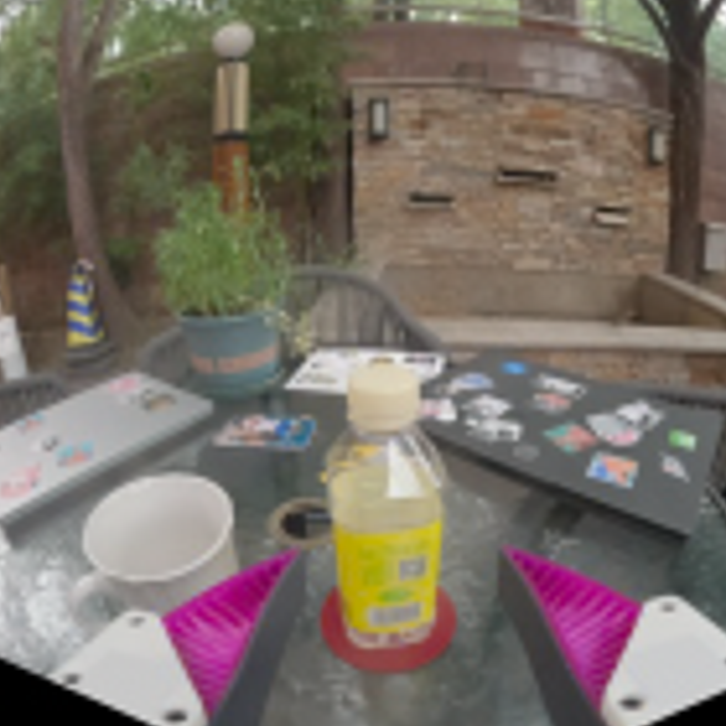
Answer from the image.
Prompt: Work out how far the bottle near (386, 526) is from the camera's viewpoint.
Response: 20.3 cm

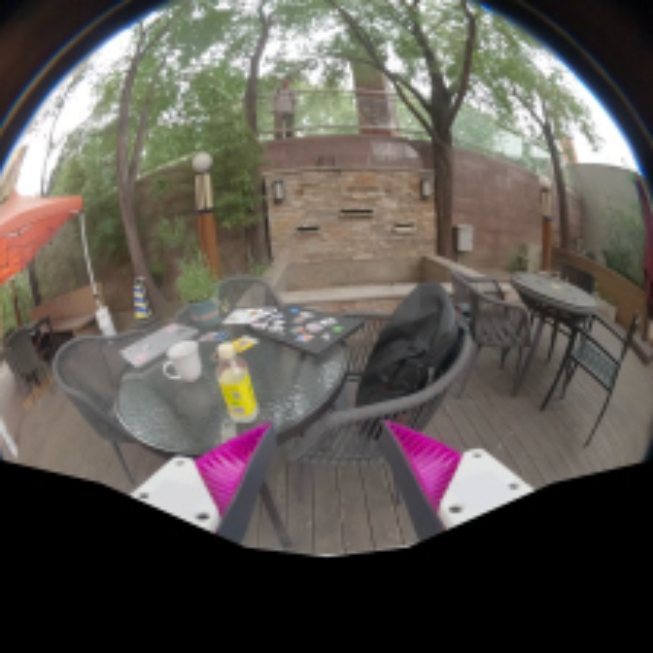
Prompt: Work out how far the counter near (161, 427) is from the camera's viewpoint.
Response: 45.4 cm

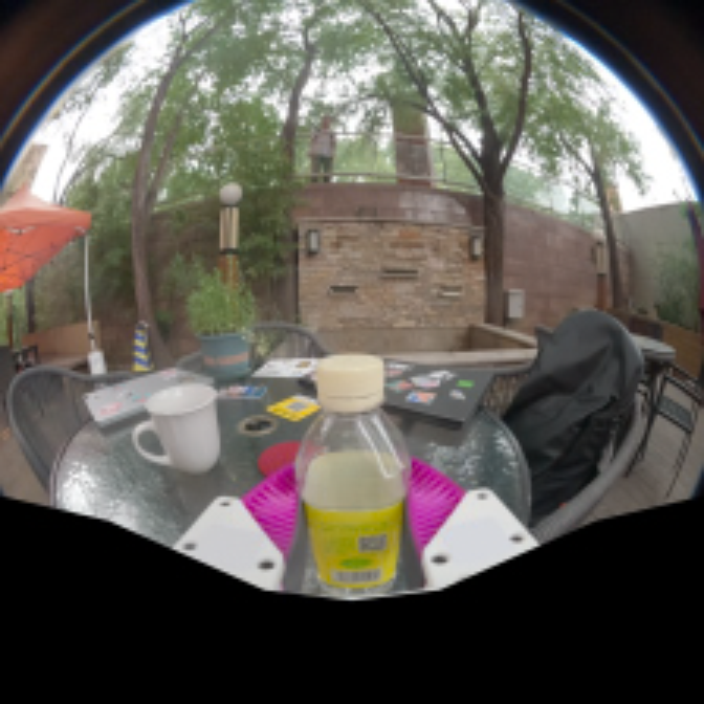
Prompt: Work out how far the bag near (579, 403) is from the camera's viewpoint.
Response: 35.8 cm

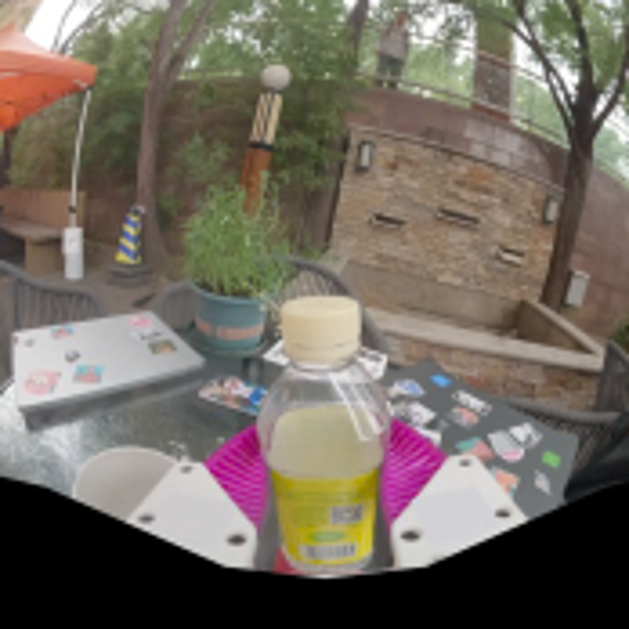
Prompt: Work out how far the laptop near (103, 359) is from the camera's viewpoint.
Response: 39.4 cm

